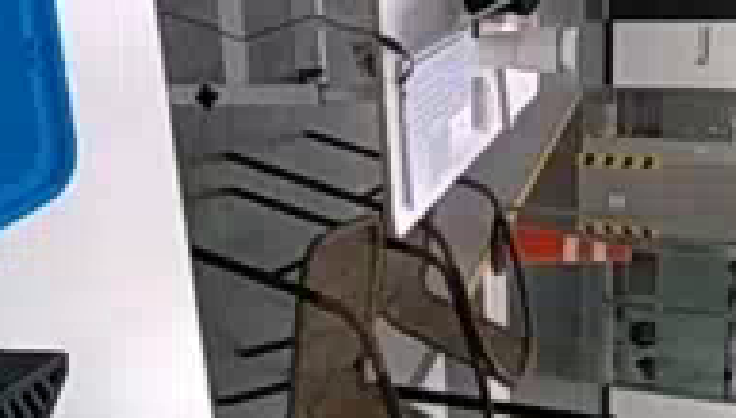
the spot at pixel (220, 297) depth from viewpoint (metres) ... 2.17
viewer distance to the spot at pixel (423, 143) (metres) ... 1.35
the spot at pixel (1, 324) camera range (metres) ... 0.48
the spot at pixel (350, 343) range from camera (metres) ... 1.92
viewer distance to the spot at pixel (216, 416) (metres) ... 2.19
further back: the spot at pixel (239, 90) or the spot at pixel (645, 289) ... spot at pixel (645, 289)
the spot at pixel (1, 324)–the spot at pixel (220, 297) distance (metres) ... 1.70
